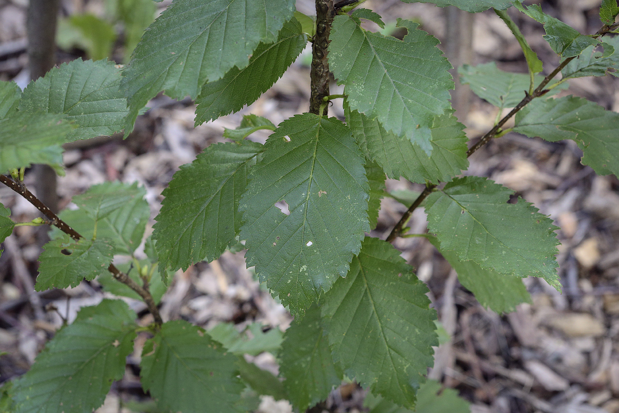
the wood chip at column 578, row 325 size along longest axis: 4 cm
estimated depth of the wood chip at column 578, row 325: 45 cm
